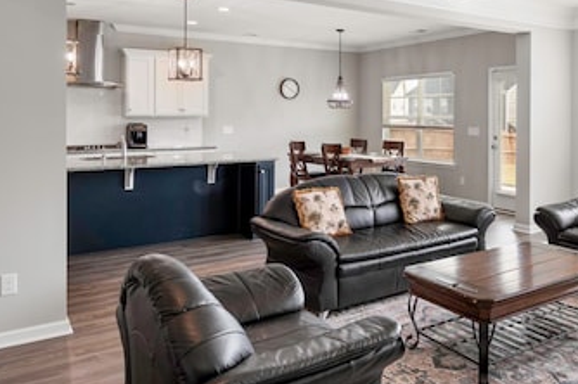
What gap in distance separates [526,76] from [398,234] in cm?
320

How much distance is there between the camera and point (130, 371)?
2439mm

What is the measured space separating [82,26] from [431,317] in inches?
254

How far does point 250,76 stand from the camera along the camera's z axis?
385 inches

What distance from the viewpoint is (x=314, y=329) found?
252 centimetres

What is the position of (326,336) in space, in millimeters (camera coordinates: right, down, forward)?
(141, 508, 2002)

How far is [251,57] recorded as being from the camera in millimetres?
9759

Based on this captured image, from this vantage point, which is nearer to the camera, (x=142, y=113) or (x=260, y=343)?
(x=260, y=343)

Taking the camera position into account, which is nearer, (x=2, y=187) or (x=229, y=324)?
(x=229, y=324)

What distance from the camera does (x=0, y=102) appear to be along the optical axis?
11.9 ft

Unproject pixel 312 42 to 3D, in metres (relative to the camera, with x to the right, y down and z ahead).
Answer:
(0.44, -2.72, 9.89)

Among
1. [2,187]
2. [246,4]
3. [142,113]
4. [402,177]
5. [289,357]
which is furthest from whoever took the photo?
[142,113]

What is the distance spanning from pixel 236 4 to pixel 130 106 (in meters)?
2.71

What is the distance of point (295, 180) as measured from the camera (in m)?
8.73

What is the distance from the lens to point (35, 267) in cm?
383

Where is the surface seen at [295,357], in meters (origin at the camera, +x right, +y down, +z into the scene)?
(0.03, 0.53, 1.85)

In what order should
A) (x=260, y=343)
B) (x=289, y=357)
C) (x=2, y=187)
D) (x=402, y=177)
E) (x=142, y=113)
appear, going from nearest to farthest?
(x=289, y=357) < (x=260, y=343) < (x=2, y=187) < (x=402, y=177) < (x=142, y=113)

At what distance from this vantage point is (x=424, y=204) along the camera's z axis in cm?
505

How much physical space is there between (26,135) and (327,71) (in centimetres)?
746

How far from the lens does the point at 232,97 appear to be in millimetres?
9673

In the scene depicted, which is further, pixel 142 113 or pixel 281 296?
pixel 142 113

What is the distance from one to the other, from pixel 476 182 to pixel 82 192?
546 cm

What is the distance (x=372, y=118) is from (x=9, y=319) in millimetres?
7795
